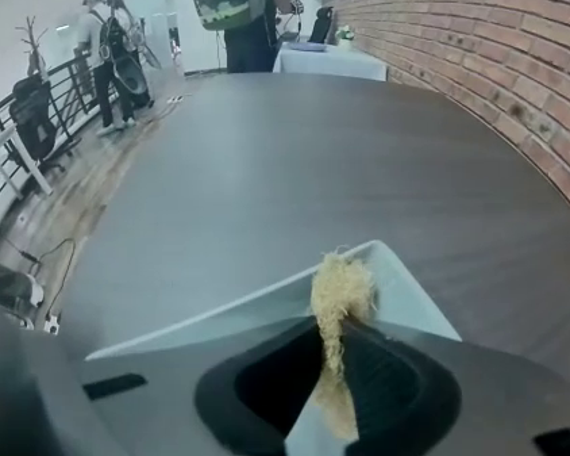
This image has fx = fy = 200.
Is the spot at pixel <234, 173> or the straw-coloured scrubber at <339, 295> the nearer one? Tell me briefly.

The straw-coloured scrubber at <339, 295> is nearer the lens.

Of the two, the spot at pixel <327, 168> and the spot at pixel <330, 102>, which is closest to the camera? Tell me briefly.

It looks like the spot at pixel <327, 168> is nearer.

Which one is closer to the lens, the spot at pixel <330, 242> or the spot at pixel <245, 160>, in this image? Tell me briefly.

The closer one is the spot at pixel <330, 242>.

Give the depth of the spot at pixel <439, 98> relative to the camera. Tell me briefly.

The camera is 47 cm from the spot at pixel <439, 98>.

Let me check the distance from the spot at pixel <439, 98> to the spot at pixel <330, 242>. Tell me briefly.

I'd say 70 cm.

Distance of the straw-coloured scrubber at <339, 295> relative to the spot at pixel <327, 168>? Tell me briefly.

It's about 17 cm.

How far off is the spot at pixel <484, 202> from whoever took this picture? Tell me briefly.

Maybe 19 cm.

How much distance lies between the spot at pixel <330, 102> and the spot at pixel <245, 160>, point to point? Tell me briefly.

approx 26 cm

